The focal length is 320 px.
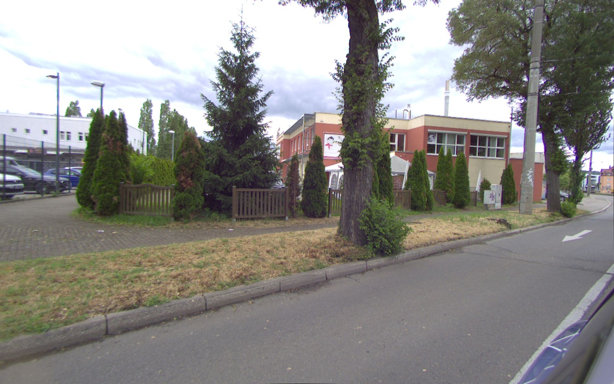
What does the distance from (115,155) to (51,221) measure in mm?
2505

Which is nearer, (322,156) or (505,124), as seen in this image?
(322,156)

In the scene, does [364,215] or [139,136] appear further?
[139,136]

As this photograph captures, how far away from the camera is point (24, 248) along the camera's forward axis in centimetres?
606

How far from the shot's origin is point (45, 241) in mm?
6659

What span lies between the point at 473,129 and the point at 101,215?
27791mm

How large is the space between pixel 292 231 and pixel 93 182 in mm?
6817

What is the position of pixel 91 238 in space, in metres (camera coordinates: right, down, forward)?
(-4.68, 1.07, 7.03)

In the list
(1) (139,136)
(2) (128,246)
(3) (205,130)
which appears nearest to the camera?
(2) (128,246)

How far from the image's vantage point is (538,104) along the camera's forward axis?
1572cm

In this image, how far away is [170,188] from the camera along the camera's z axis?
9736 mm

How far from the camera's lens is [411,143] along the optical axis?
28372mm

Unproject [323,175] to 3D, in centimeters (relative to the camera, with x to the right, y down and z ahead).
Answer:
(78, -48, 1184)

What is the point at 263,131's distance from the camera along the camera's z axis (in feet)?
39.8

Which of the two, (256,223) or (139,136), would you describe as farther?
(139,136)

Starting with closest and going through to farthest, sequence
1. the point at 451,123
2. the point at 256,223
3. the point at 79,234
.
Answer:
1. the point at 79,234
2. the point at 256,223
3. the point at 451,123

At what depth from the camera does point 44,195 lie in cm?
1656

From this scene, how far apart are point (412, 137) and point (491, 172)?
24.6 ft

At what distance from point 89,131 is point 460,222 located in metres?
12.9

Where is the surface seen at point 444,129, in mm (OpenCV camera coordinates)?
(11954, -4739, 26697)

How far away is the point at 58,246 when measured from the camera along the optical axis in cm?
635

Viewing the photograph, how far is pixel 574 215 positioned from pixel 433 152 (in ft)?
35.5

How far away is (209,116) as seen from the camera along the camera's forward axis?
453 inches
